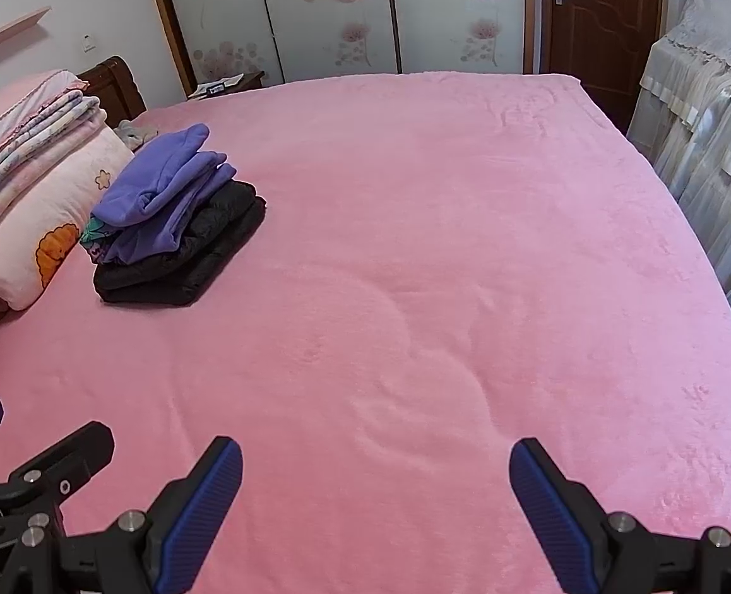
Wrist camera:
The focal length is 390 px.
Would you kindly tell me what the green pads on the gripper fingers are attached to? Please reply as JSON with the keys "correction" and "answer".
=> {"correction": "The pads on the gripper fingers are blue, not green.", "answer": "They are attached to the black finger parts of the gripper."}
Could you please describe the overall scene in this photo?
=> The photo shows a bedroom with a bed covered in a plush pink blanket, and a small stack of purple and black folded fabric items resting on it. Pillows and folded bedding sit on the left, while frosted panels with a floral pattern and a brown door are in the background. Two black gripper fingers with blue pads reach in from the bottom of the view.
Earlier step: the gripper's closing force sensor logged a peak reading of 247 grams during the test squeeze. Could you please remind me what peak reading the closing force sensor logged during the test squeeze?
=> The sensor logged a peak reading of 247 grams.
In three-dimensional space, how far apart are the bed at <406, 312> and the surface at <206, 591>? Measure in cm. Format: JSON
=> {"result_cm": 44.4}
I need to know if the surface at <315, 509> is closer than 70 cm to the camera. Format: JSON
=> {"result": true}
Camera-to-bed at <406, 312> range? Measure in cm. Format: JSON
=> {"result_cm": 53.1}
What is the direct line distance between the surface at <632, 188> and the surface at <514, 19>? Measure in cm. Format: JSON
=> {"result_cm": 158.4}
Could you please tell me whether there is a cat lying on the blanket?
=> No, there is no cat lying on the blanket.
